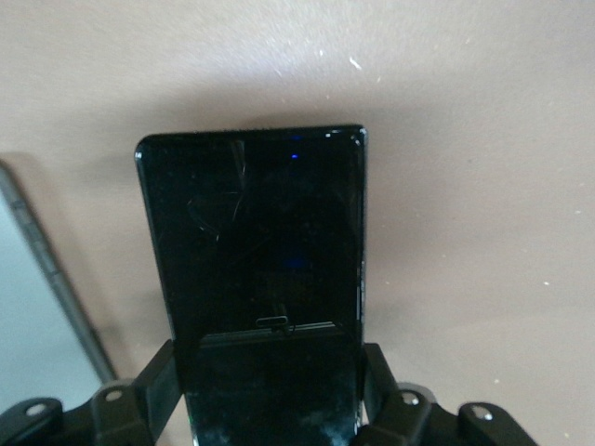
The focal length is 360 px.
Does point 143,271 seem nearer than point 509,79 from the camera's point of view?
No

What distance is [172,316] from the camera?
4.86 inches

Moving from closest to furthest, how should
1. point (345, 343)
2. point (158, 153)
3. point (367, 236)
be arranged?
1. point (158, 153)
2. point (345, 343)
3. point (367, 236)

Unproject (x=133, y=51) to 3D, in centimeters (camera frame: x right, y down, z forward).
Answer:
(-6.0, -6.3, 12.9)

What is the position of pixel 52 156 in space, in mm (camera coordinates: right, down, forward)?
(-99, -27, 142)

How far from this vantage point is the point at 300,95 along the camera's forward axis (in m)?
0.14

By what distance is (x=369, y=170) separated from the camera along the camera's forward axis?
5.80 inches

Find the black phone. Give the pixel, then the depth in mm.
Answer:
(250, 233), 113 mm

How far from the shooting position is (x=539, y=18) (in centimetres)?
12.8

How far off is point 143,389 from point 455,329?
0.14 meters

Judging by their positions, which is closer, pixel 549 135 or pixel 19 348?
pixel 549 135

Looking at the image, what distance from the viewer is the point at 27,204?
149mm

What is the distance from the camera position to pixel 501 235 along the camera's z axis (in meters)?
0.16

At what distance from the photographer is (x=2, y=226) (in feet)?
0.48

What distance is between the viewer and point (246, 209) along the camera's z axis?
0.11 m

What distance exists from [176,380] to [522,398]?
18.3cm

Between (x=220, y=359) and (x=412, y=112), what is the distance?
117 mm
